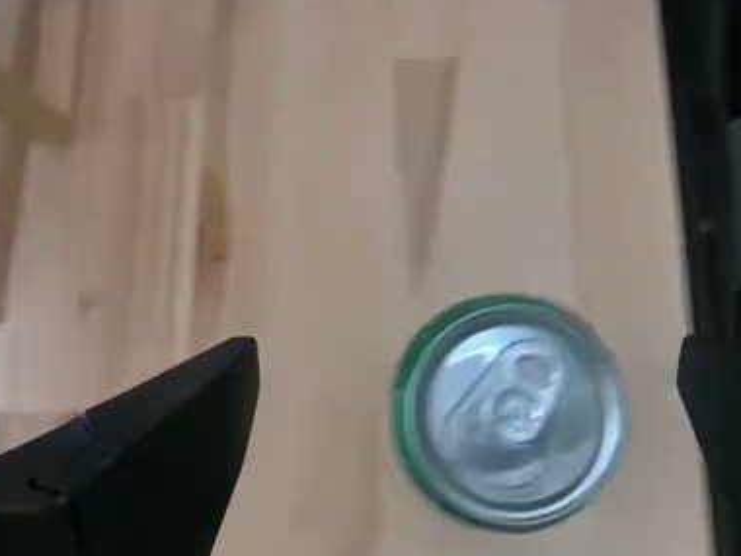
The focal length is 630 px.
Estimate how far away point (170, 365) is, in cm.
28.7
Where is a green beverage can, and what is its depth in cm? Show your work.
Position in the image: (511, 412)
Opposite edges: (509, 295), (509, 529)
Size in pixels = 529 - 295 = 234 px
Actual size ≈ 5.9 cm
Depth = focal length * actual size / size in pixels = 630 * 5.9 / 234 = 15.9 cm
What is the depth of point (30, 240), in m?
0.30
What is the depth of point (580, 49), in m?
0.32
